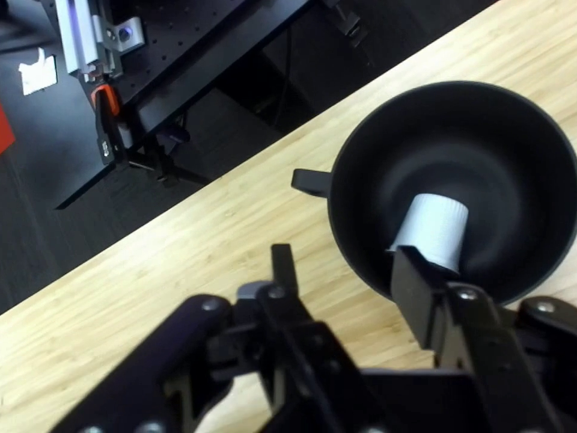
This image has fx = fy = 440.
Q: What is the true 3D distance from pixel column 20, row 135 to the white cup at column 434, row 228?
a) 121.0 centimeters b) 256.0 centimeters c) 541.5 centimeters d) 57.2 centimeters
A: d
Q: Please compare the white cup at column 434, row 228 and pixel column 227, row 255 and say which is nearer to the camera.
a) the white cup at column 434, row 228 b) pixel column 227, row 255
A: a
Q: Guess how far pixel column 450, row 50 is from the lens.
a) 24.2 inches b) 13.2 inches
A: b
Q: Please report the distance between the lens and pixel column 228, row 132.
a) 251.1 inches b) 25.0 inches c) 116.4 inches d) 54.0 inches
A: d
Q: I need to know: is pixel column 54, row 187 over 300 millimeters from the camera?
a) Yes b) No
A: a
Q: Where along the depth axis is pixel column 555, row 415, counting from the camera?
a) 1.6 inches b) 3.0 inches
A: b
